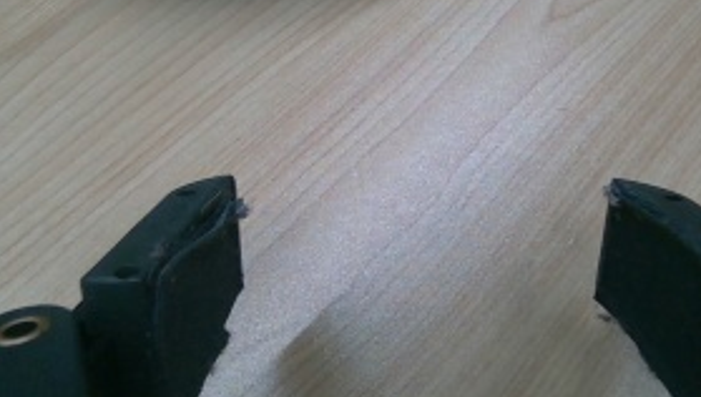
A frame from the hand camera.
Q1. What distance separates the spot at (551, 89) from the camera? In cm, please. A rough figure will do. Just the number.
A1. 14

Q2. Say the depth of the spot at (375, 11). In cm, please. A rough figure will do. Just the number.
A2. 17

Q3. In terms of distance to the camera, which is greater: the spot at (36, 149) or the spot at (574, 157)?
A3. spot at (36, 149)

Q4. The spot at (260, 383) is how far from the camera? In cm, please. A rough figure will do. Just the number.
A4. 12

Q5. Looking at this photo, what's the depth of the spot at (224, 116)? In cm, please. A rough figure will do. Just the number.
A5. 16

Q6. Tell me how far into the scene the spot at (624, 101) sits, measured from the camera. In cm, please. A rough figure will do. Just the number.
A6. 14

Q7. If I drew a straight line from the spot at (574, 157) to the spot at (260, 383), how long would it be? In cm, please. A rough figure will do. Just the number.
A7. 9

